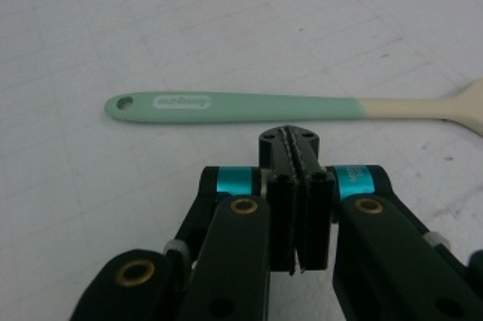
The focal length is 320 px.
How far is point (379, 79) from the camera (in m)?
0.153
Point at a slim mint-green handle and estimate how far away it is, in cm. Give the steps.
Location: (146, 107)
Edge pixels: (106, 107), (361, 107)
Size in pixels = 361 - 106 = 255 px
Real size: about 10.8 cm
Distance from the camera = focal length * real size / size in pixels = 320 * 10.8 / 255 = 13.6 cm
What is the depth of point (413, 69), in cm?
15.7
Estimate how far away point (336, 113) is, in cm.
13.7
